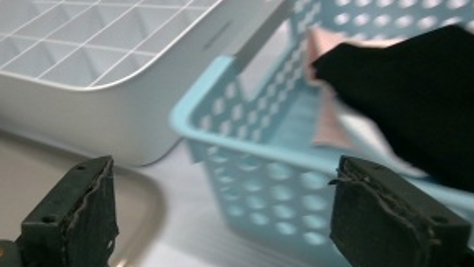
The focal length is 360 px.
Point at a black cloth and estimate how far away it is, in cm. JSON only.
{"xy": [450, 98], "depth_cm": 19.5}
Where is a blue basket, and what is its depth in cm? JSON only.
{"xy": [244, 124], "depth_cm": 22.1}
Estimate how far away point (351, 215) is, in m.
0.093
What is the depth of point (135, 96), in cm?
22.6
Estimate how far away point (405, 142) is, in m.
0.194
